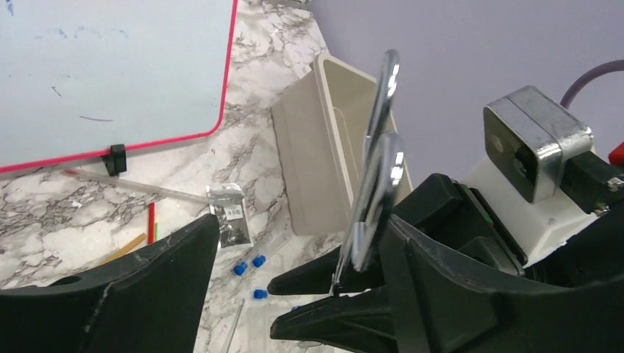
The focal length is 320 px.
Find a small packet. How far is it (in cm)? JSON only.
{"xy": [226, 195], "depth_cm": 45.8}
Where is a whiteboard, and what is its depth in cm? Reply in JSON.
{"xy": [113, 64], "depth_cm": 29.8}
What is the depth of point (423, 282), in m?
0.092
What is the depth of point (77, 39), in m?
0.267
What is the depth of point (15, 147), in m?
0.270
